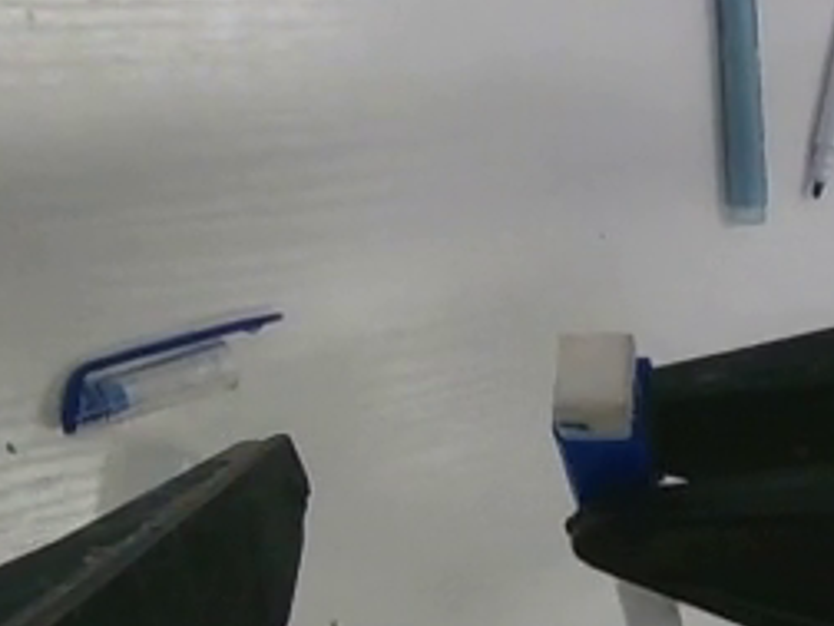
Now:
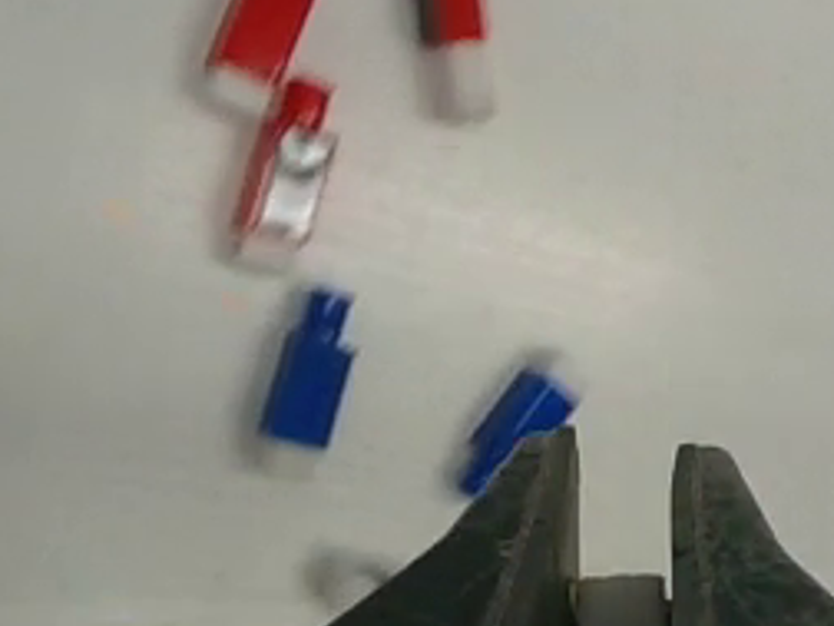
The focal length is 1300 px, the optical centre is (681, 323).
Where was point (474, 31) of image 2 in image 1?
out of view
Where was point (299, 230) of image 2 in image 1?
out of view
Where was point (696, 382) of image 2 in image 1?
out of view
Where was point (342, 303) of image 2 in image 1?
out of view
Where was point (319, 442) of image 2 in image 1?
out of view
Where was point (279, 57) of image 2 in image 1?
out of view
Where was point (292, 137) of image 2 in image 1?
out of view
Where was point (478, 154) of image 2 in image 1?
out of view
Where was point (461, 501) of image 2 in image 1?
out of view
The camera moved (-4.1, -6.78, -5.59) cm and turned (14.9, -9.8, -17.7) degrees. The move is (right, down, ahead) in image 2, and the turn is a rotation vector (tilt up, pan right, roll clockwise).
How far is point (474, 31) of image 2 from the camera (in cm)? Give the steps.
Match in image 1: out of view, so can't triangulate
Depth by eye ≈ 28.1 cm
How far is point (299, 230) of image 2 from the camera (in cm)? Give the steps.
Match in image 1: out of view, so can't triangulate
Depth by eye ≈ 26.5 cm
